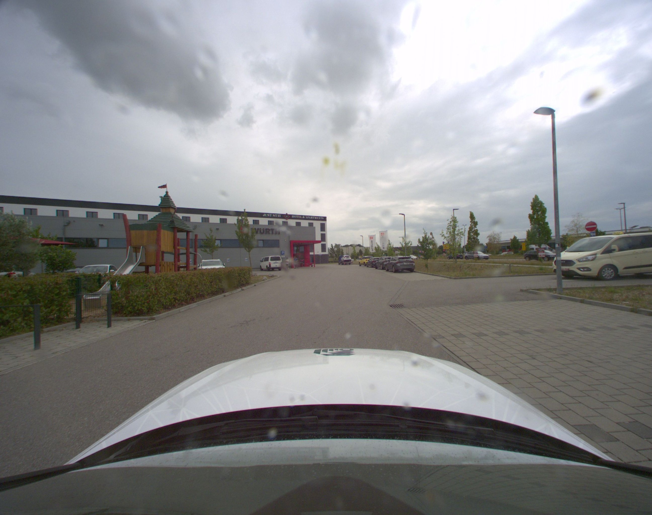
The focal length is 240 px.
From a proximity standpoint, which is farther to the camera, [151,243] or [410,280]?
[410,280]

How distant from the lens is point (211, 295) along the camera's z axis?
32.3 ft

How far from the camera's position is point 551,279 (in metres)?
11.6

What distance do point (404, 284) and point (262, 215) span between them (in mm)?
59795

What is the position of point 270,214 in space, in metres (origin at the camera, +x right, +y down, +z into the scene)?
(-16.62, -11.32, 67.72)

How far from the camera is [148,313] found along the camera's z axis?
663cm

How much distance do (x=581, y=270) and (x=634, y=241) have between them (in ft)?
7.58

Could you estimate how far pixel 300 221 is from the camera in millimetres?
72379

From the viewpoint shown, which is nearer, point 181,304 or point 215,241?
point 181,304

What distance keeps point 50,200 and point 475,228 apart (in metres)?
75.3

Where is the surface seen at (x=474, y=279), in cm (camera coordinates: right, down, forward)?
(772, 123, 1307)

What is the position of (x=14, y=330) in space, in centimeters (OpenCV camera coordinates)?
(-658, 154, 508)

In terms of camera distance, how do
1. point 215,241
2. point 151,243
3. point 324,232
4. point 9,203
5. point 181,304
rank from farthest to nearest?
point 324,232 → point 9,203 → point 215,241 → point 151,243 → point 181,304

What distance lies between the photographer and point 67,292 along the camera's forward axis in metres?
6.05

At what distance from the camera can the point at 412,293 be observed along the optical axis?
9528 mm

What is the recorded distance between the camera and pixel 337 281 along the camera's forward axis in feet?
50.5

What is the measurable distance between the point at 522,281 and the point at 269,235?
1264 inches

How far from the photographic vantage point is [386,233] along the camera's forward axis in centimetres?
4909

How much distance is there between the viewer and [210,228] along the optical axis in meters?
33.3

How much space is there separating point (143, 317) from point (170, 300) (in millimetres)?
1115

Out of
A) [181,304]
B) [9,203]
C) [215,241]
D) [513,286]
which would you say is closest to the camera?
[181,304]

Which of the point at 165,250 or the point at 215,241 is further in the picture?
the point at 215,241

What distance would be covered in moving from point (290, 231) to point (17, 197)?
5114 cm
